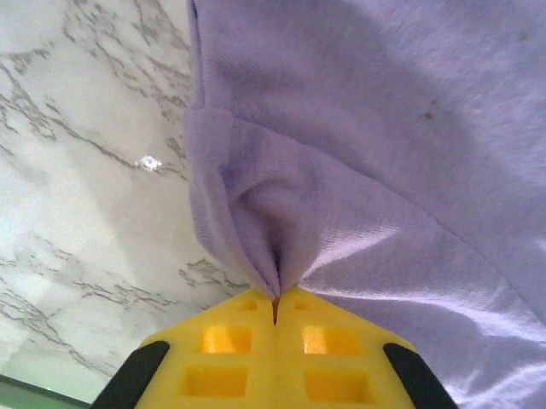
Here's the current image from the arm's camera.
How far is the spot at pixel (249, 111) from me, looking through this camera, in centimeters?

about 8.6 cm

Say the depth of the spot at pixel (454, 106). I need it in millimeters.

about 87 mm

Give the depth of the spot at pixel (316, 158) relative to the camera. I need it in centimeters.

about 9.0 cm

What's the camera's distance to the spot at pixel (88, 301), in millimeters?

about 112 mm

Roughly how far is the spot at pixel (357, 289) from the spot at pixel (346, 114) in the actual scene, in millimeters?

about 54 mm

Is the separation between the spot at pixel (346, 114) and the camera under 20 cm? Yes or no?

yes

